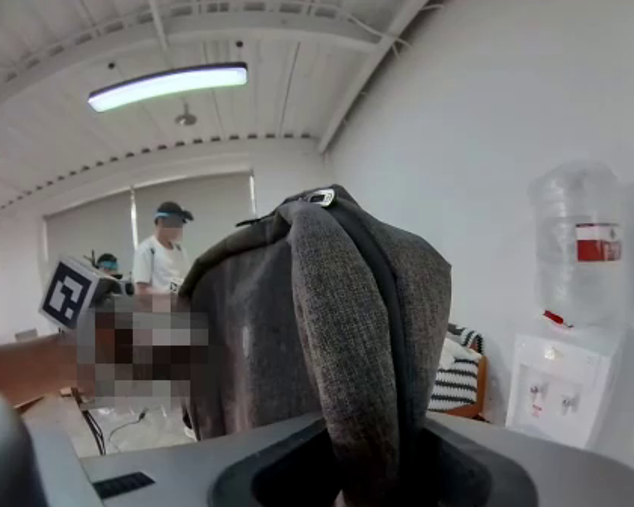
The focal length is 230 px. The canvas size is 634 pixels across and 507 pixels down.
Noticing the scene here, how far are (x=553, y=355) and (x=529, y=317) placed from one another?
394 mm

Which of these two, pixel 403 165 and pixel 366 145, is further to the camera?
pixel 366 145

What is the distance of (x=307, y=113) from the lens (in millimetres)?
2628

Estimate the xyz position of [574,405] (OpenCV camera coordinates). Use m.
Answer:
(0.655, 0.375, 0.262)

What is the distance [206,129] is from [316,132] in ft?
4.465

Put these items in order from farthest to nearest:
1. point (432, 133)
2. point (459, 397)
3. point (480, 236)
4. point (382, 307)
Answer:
point (432, 133) → point (480, 236) → point (459, 397) → point (382, 307)

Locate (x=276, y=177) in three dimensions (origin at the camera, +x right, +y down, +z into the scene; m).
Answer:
(-0.545, -1.011, 3.107)

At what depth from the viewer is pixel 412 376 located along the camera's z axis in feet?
0.239

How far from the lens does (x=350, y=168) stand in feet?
8.161

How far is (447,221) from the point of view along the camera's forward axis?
45.77 inches

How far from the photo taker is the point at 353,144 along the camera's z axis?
2.374 metres

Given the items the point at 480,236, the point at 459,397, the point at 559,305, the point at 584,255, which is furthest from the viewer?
the point at 480,236

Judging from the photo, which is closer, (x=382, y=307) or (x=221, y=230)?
(x=382, y=307)

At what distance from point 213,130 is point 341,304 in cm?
329.1

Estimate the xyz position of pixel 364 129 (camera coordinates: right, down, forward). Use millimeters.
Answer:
(410, -1230, 2128)

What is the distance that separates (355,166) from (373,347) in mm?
2517

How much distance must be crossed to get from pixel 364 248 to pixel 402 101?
75.39 inches

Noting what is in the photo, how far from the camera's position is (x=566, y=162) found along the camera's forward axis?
500 mm

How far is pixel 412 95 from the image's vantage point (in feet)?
4.565

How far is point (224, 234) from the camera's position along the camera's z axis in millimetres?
2988

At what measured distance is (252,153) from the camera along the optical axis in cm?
304.4

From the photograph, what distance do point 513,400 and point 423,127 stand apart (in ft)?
5.138

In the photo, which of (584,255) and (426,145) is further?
(426,145)
